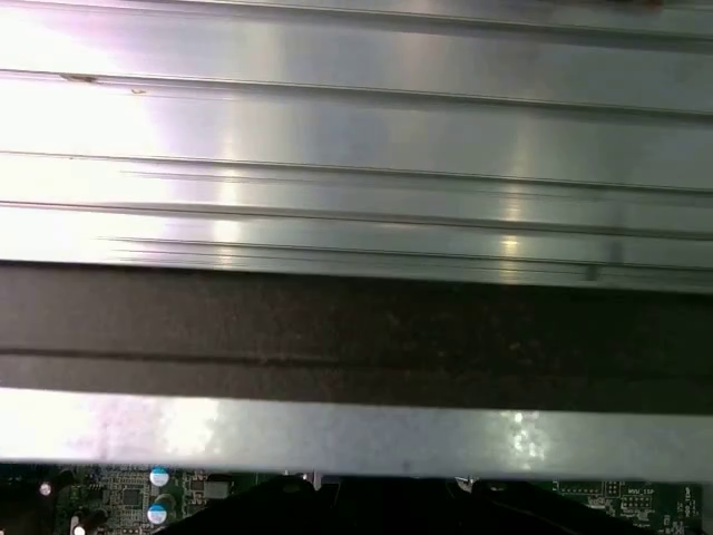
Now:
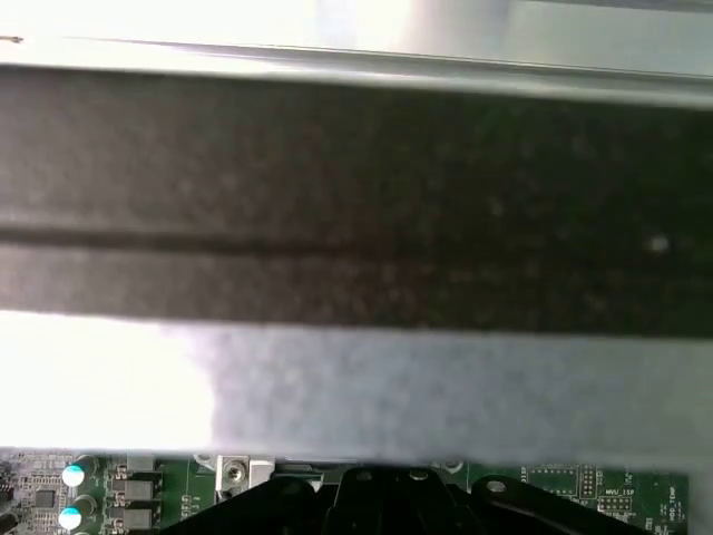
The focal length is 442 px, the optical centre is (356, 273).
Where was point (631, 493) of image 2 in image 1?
[651, 492]
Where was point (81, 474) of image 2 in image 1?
[167, 475]
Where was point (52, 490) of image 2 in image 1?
[137, 490]
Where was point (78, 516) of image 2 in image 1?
[164, 512]
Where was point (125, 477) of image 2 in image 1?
[202, 478]
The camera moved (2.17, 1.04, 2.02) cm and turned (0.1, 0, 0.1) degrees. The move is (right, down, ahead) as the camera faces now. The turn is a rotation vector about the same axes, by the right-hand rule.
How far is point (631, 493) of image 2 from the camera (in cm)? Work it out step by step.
In image 1: (651, 492)
Lens distortion: small
Without the rotation = (651, 492) rotated by (-0.1, 0, -0.1) degrees = (652, 492)
Disparity in x = 652 - 631 = 21 px
Pixels from centre = 652 - 356 = 296 px
Depth = (focal length * move right - pixels from centre * move ahead) / disparity = (442 * 2.17 - 296 * 2.02) / 21 = (959.14 - 597.92) / 21 = 361.22 / 21 = 17.2 cm
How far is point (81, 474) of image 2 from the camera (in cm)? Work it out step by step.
In image 1: (167, 475)
Lens distortion: small
Without the rotation = (167, 475) rotated by (-0.1, 0, -0.1) degrees = (167, 476)
Disparity in x = 167 - 81 = 86 px
Pixels from centre = 167 - 356 = -189 px
Depth = (focal length * move right - pixels from centre * move ahead) / disparity = (442 * 2.17 - (-189) * 2.02) / 86 = (959.14 - (-381.78)) / 86 = 1340.92 / 86 = 15.6 cm
